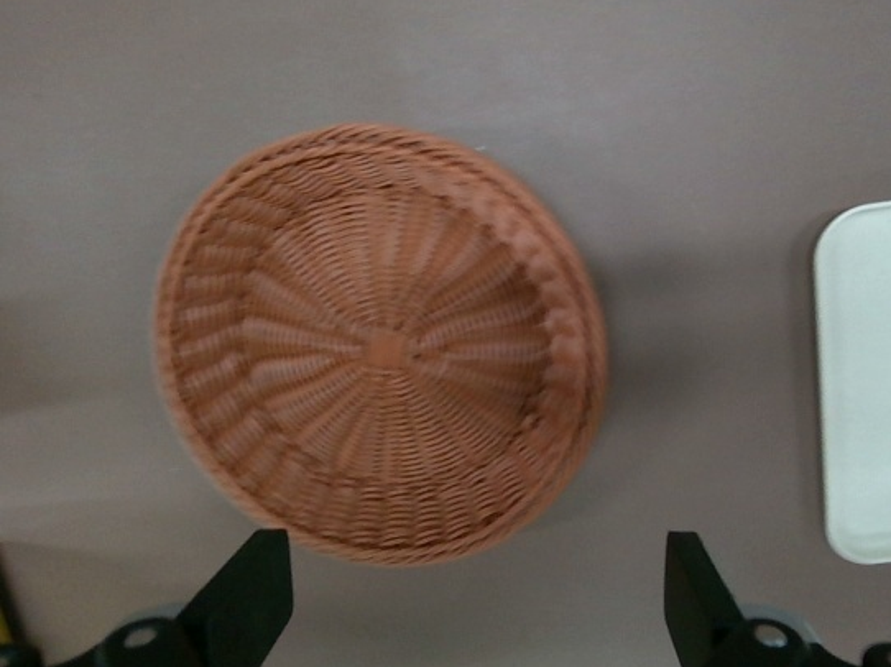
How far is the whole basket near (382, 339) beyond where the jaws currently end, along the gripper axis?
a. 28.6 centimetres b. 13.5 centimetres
a.

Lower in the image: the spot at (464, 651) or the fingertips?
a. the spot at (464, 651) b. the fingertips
a.

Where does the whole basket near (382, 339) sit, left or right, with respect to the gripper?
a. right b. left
b.

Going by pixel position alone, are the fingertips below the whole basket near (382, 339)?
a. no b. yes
b.

